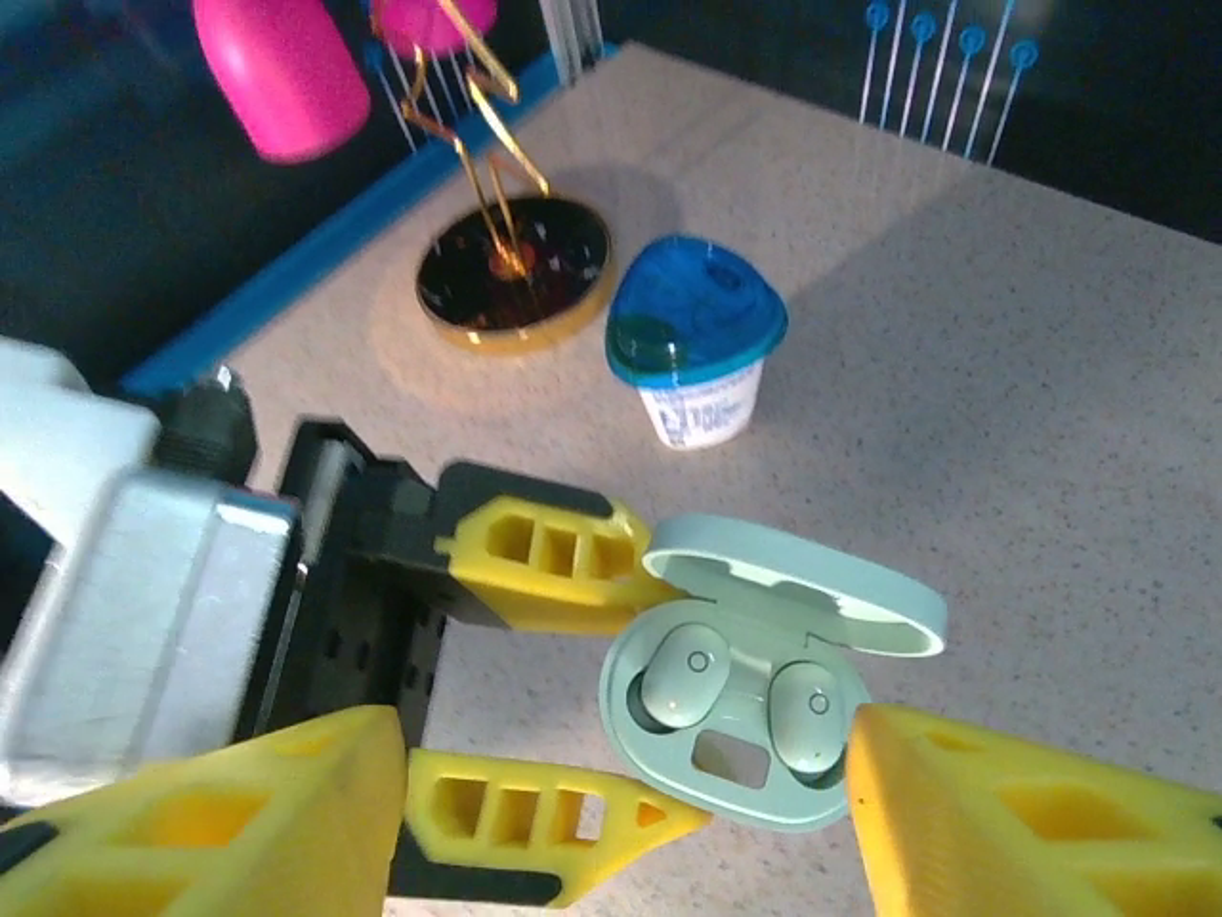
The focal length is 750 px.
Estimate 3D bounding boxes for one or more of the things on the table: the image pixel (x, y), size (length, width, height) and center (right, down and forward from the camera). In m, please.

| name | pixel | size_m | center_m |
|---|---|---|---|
| blue-lidded white container | [692, 325] | [0.094, 0.085, 0.109] | [0.050, -0.057, 0.446] |

